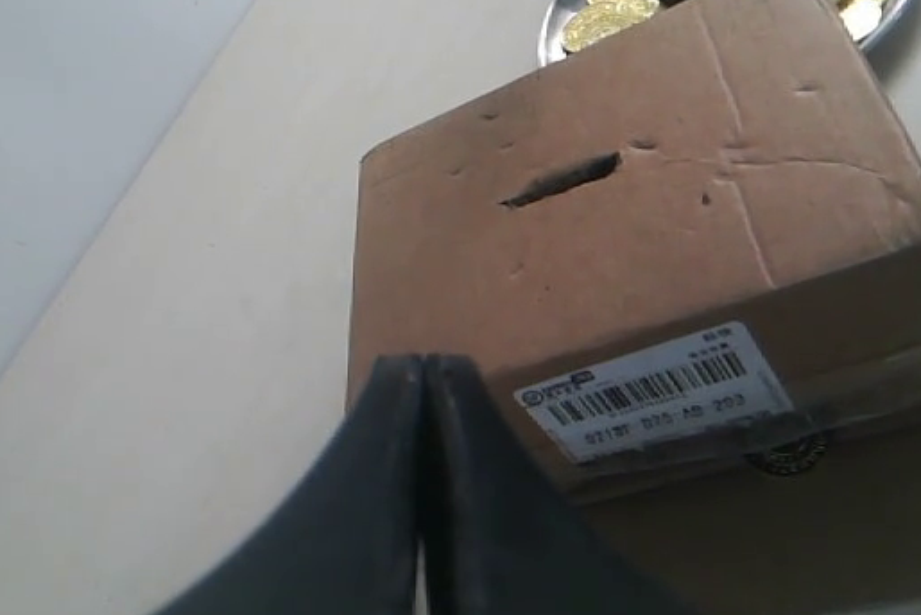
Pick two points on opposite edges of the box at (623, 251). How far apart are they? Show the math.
Real size ≈ 15.9 cm
Opposite edges: (538, 71), (723, 462)
Size in pixels = sqrt((723 - 538)^2 + (462 - 71)^2) = 433 px
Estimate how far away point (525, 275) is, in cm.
29.8
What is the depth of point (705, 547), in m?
0.32
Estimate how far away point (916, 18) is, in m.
0.41
